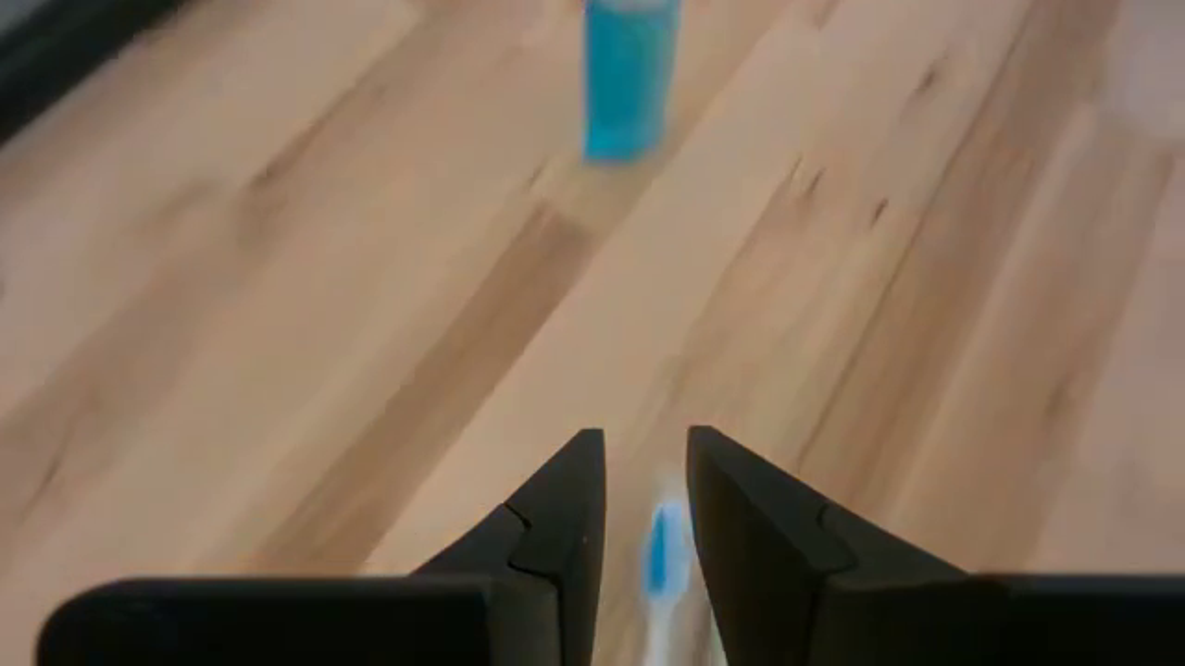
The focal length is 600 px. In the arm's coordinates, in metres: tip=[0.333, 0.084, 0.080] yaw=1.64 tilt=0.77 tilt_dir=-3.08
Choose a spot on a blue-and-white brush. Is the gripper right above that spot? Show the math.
Blue-and-white brush: pixel (660, 550)
Going straight down, the gripper lands at: (627, 512)
Error right in the image ≈ 0.010 m
Error up in the image ≈ -0.011 m
Image right, in the arm's axes = (cos(yaw), sin(yaw)) = (cos(1.64), sin(1.64)) = (-0.069, 0.998)
Image up, in the arm's axes = (-sin(yaw), cos(yaw)) = (-0.998, -0.069)
Move = error right · image right + error up · image up = 0.010 · (-0.069, 0.998) + (-0.011) · (-0.998, -0.069) = (0.010, 0.011) m
Goal = tip + move = (0.333, 0.084) + (0.010, 0.011) = (0.343, 0.095) m
Length of the move = √(0.010² + 0.011²) = 0.015 m
Lined up (within 0.02 m)? 0.015 < 0.02, so yes
